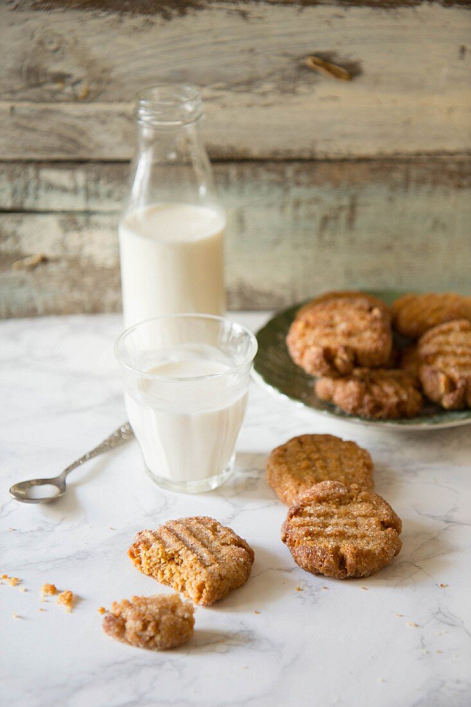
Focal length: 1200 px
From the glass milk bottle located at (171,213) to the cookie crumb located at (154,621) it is 12.4 inches.
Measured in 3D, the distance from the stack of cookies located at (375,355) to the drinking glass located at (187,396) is 5.6 inches.
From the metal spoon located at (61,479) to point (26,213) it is 10.7 inches.
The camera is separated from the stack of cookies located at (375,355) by 31.3 inches.
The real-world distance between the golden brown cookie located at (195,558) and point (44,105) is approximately 15.3 inches.
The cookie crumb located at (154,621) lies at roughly 24.5 inches from the camera.
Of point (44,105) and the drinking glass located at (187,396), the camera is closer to the drinking glass located at (187,396).
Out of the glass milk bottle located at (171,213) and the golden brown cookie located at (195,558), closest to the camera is the golden brown cookie.
